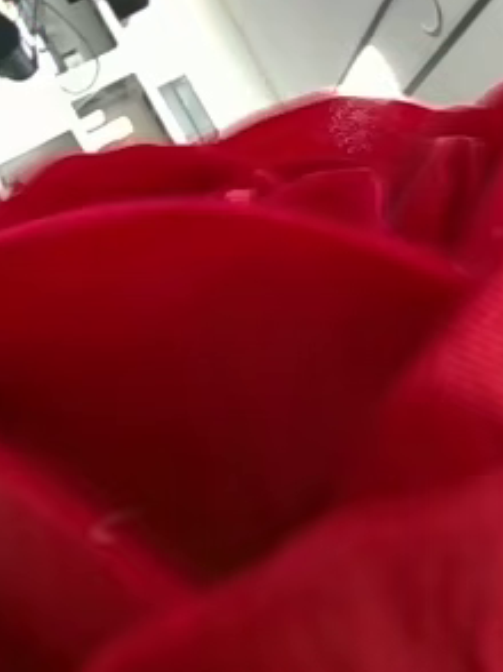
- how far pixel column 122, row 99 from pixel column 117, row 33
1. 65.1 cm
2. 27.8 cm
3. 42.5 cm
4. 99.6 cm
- 3. 42.5 cm
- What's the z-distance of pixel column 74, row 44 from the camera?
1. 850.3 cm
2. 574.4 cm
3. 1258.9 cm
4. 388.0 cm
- 2. 574.4 cm
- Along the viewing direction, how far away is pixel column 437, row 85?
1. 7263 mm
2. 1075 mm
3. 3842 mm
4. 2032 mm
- 3. 3842 mm
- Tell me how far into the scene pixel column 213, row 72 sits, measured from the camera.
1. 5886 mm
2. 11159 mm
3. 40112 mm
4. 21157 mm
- 1. 5886 mm
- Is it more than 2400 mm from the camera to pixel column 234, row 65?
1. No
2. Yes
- 2. Yes
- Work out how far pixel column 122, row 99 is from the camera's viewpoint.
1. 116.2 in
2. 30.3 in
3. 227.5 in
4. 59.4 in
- 3. 227.5 in
